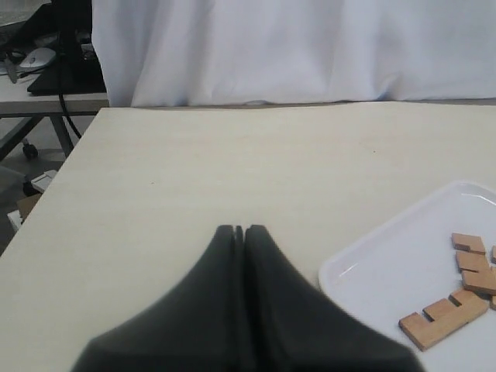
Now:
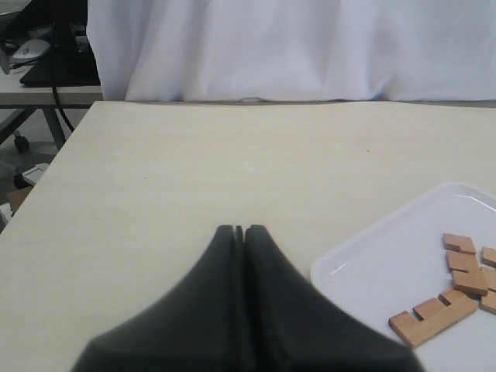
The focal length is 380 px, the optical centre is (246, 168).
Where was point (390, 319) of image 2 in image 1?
[400, 321]
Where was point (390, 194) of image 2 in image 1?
[397, 195]
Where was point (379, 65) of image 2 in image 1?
[383, 65]
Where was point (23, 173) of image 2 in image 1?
[32, 181]
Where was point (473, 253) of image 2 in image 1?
[483, 253]
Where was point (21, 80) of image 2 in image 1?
[28, 89]
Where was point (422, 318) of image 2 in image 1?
[433, 320]
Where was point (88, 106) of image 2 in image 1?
[95, 113]
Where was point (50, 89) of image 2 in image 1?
[57, 97]
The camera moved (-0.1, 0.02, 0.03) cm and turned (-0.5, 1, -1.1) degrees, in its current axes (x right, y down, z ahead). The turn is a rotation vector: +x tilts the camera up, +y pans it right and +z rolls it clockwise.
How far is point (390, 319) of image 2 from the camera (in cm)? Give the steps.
Same point in image 1: (400, 321)
Lens distortion: small
With the camera's turn undone = (400, 321) rotated by (0.5, -1, 1.1) degrees = (389, 319)
Parallax in x = 389 - 390 = -1 px, too small to triangulate
Depth ≈ 30.2 cm
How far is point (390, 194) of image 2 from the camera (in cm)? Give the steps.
Same point in image 1: (397, 195)
Lens distortion: small
With the camera's turn undone = (397, 195) rotated by (0.5, -1, 1.1) degrees = (389, 194)
Parallax in x = 389 - 390 = -1 px, too small to triangulate
Depth ≈ 44.6 cm
